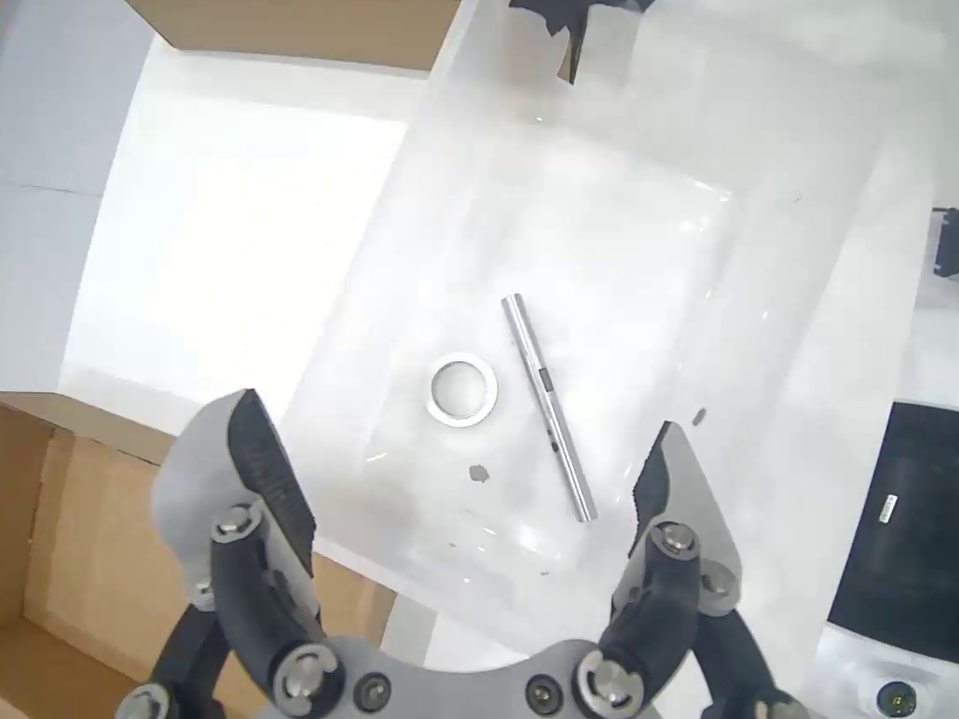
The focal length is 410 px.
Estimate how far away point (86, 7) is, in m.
0.988
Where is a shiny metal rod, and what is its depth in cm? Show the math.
Pixel: (538, 377)
Edges: (510, 295), (588, 521)
Size in pixels = √((588 − 510)² + (521 − 295)²) = 239 px
Actual size ≈ 15.3 cm
Distance from the camera = focal length × actual size ÷ size in pixels = 410 × 15.3 ÷ 239 = 26.2 cm
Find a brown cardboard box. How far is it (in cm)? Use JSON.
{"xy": [61, 589], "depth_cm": 32.4}
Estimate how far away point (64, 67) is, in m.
0.999
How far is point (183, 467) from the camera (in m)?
0.093
